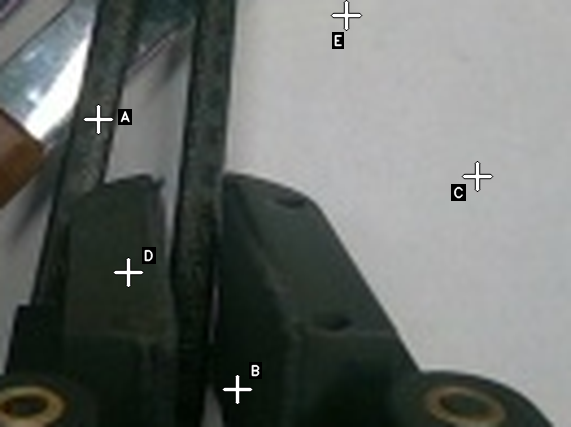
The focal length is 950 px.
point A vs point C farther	point C
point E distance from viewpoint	13.5 cm
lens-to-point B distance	8.6 cm
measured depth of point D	8.2 cm
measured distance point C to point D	6.2 cm
